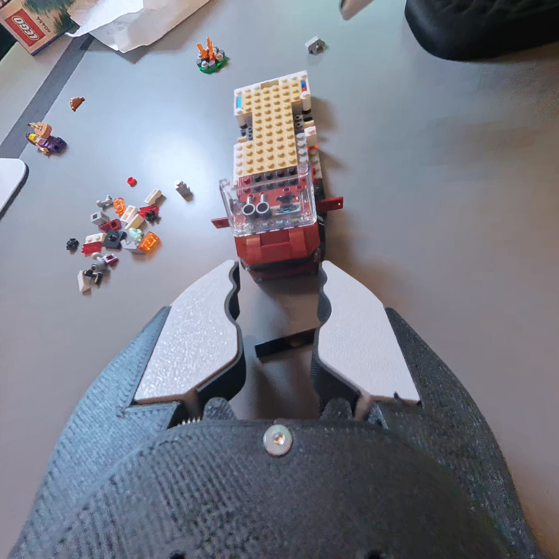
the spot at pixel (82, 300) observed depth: 18.9 centimetres.
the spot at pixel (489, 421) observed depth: 11.4 centimetres.
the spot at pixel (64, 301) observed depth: 19.2 centimetres.
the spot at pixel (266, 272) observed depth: 14.7 centimetres.
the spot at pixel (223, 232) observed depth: 18.4 centimetres.
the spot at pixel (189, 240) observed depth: 18.8 centimetres.
